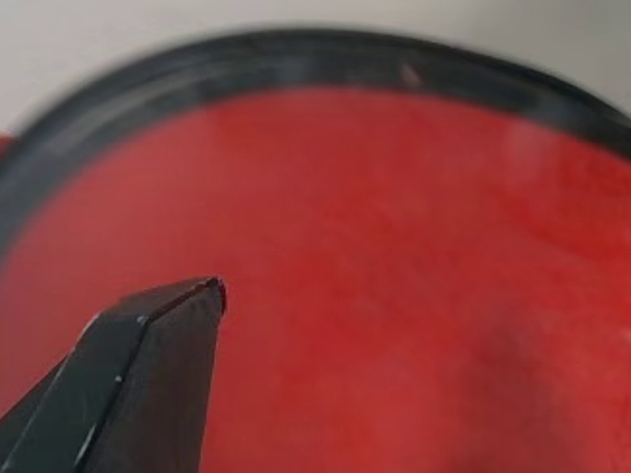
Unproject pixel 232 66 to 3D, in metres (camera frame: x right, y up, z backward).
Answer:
(-0.020, 0.041, -0.188)

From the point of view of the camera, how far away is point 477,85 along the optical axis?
184 millimetres

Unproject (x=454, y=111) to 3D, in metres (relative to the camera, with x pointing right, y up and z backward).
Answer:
(0.033, 0.030, -0.182)

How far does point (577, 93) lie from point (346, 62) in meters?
0.06

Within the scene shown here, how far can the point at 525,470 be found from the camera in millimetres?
137

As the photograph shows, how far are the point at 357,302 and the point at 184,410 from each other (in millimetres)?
80

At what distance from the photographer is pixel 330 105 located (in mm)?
186

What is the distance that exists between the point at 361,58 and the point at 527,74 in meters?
0.04

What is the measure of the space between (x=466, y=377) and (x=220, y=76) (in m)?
0.09

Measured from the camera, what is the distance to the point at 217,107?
0.18 metres

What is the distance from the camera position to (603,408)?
0.471 ft

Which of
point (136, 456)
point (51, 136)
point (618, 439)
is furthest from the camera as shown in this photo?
point (51, 136)

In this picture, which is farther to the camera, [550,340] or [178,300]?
[550,340]

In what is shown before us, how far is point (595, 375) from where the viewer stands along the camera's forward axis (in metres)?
0.15

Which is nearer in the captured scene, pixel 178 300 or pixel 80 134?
pixel 178 300

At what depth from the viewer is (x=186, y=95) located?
18.4 centimetres

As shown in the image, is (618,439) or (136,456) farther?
(618,439)

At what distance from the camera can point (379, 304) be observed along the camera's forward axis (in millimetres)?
161

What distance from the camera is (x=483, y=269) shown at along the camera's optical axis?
0.536ft

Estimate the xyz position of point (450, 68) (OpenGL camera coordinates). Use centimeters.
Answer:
(3.3, 4.2, -18.7)

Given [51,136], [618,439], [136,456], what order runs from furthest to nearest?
[51,136]
[618,439]
[136,456]

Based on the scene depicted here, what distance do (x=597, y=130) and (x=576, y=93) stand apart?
0.039 ft
